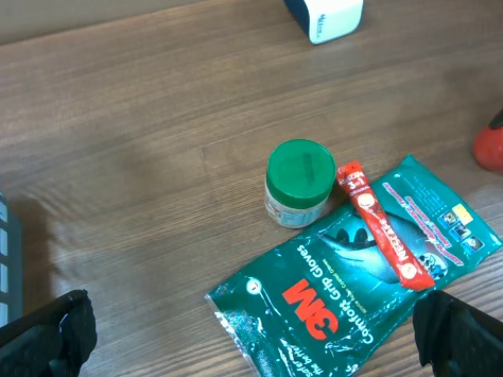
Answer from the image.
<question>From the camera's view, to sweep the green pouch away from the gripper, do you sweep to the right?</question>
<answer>Yes.</answer>
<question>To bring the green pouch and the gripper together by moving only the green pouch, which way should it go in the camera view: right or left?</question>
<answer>Left.</answer>
